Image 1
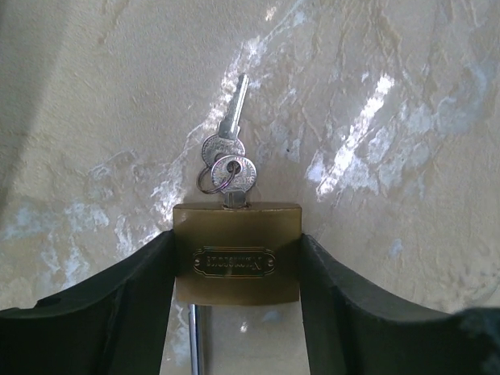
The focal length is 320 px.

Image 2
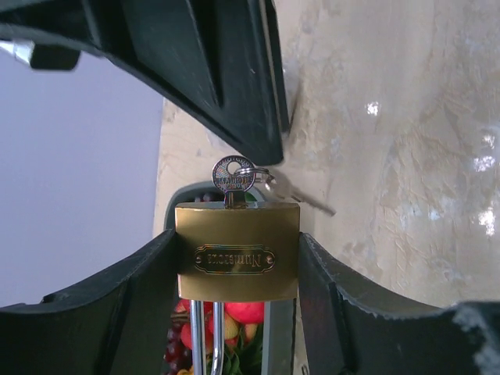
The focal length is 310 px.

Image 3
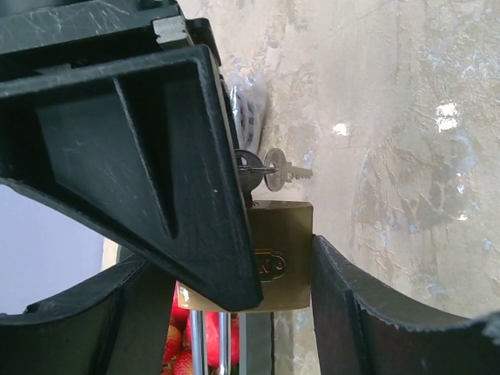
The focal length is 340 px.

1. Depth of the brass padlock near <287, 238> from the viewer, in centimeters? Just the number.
13.5
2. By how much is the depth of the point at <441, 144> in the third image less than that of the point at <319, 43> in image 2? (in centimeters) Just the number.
10.5
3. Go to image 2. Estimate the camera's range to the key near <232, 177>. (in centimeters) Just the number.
13.7
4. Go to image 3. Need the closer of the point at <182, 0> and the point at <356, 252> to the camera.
point at <356, 252>
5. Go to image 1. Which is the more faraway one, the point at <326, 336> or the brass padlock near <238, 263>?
brass padlock near <238, 263>
